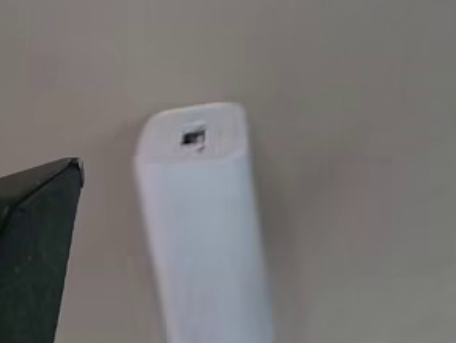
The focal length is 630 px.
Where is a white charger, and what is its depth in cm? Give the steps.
Location: (191, 162)
Endpoints: (150, 242), (259, 227)
Span in the image = √((259 − 150)² + (242 − 227)²) = 110 px
Physical span ≈ 2.1 cm
Depth = focal length × physical span / span in the image = 630 × 2.1 / 110 = 12.0 cm
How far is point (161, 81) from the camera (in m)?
0.128
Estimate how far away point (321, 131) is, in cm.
13.2
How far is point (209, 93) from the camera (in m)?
0.129
